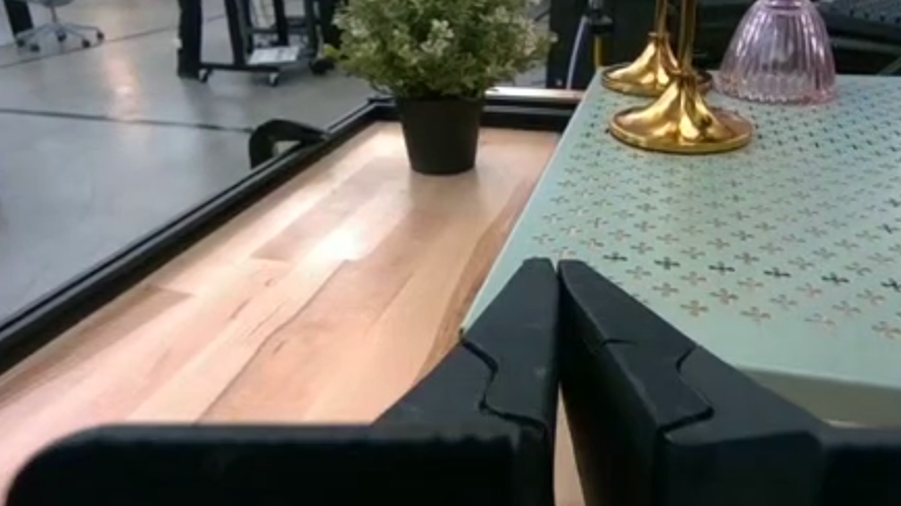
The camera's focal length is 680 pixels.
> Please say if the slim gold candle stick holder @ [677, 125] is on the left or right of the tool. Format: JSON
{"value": "right"}
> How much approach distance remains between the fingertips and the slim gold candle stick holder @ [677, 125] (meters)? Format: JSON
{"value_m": 0.197}
